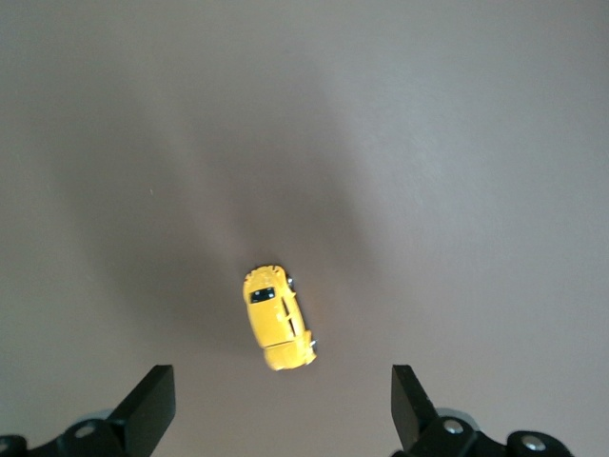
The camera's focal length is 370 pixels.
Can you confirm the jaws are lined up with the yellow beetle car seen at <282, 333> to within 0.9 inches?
no
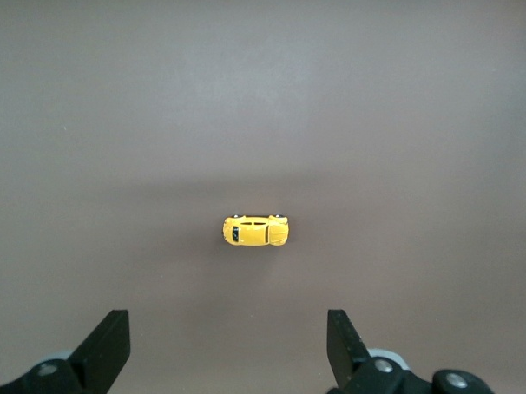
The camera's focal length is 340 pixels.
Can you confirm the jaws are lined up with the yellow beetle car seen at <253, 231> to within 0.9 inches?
no
